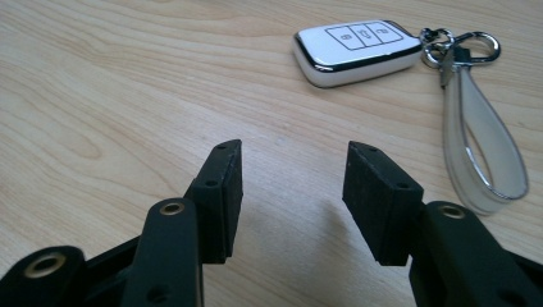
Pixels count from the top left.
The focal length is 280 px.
Measure the white car key fob for me, longest side.
a) 21 millimeters
b) 67 millimeters
c) 38 millimeters
-> b
Say the depth of the white car key fob.
a) 47 millimeters
b) 83 millimeters
c) 146 millimeters
d) 257 millimeters
-> c
